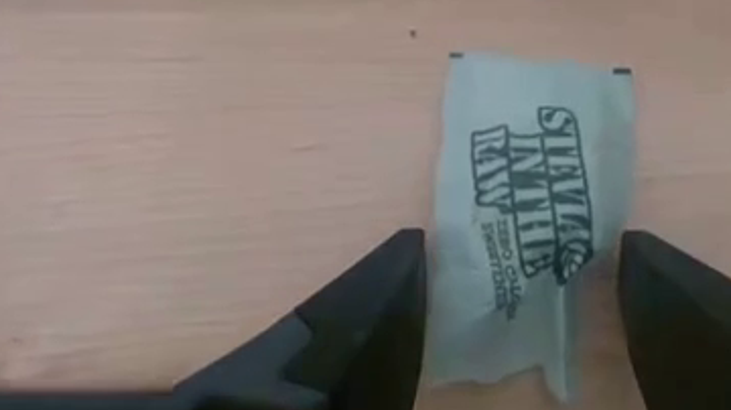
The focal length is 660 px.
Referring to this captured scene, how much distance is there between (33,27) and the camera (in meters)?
0.131

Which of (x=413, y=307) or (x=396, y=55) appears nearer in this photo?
(x=413, y=307)

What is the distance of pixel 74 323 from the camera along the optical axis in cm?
11.8

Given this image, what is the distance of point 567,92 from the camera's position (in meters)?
0.113

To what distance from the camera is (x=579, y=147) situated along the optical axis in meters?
0.110

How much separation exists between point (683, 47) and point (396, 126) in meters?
0.056

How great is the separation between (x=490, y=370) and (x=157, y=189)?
6.5 centimetres

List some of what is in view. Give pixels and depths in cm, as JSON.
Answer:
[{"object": "table", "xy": [120, 100], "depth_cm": 12.6}, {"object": "Stevia packet", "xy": [530, 210], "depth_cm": 10.8}]

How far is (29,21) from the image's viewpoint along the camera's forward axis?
0.132 m

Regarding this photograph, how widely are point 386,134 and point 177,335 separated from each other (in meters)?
0.048

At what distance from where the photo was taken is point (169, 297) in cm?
11.7

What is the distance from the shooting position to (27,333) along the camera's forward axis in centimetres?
11.9

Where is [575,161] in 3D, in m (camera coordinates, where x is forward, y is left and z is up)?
(0.110, -0.036, 0.007)

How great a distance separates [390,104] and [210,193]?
0.116 ft

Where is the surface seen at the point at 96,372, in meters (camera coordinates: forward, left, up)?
(0.116, 0.043, -0.027)

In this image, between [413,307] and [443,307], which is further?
[443,307]

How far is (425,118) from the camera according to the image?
0.118 meters

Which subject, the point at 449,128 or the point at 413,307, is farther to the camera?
the point at 449,128
